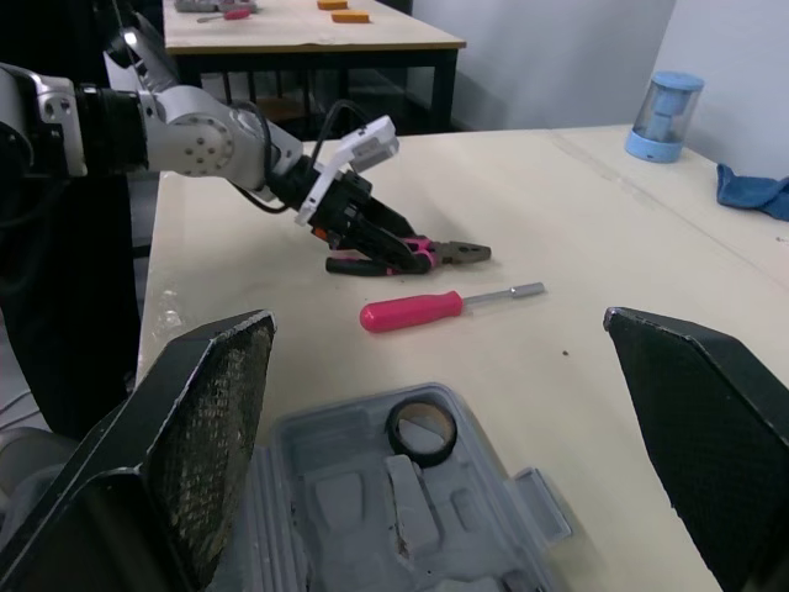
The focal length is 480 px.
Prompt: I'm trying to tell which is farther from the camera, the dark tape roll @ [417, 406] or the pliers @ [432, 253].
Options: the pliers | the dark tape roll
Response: the pliers

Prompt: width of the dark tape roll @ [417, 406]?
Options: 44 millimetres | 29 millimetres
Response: 44 millimetres

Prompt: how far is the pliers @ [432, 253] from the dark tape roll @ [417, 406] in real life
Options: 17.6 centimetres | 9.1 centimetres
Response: 17.6 centimetres

